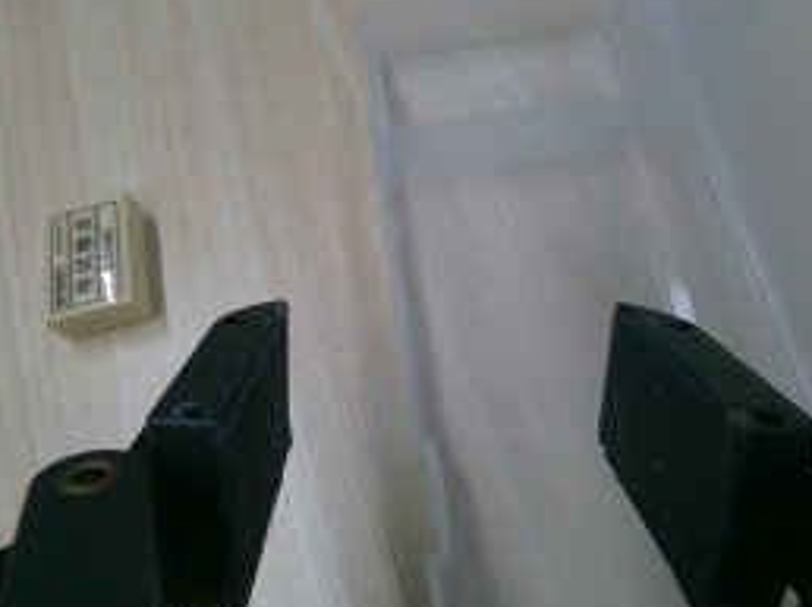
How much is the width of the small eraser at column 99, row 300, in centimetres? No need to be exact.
about 2 centimetres
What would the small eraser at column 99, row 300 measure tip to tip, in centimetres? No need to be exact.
about 3 centimetres
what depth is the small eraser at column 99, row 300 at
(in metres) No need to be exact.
about 0.16 metres
